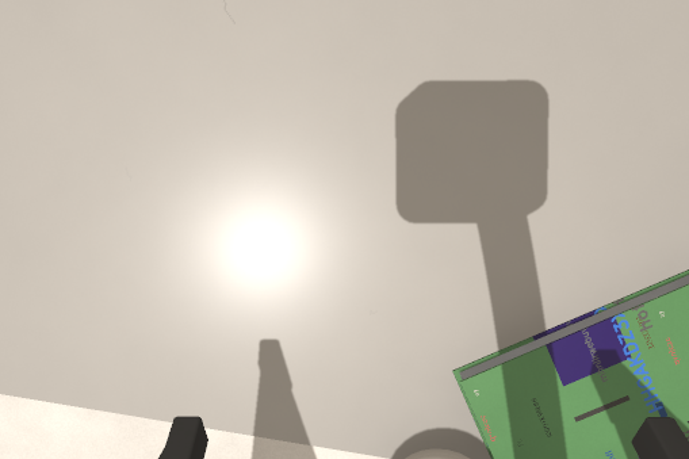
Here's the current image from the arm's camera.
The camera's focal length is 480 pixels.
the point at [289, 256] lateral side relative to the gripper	Left
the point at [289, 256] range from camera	17.9 cm
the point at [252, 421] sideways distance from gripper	Left: 5.3 cm
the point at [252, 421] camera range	18.4 cm
